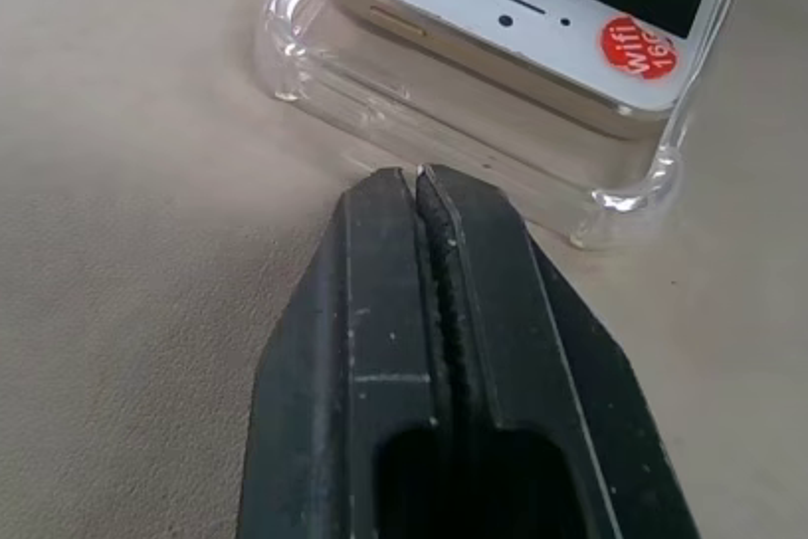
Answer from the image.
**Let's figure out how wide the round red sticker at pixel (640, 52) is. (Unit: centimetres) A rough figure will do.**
Close to 1 centimetre.

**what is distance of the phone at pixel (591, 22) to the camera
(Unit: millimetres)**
111 millimetres.

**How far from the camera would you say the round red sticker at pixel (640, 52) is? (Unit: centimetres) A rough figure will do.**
Maybe 11 centimetres.

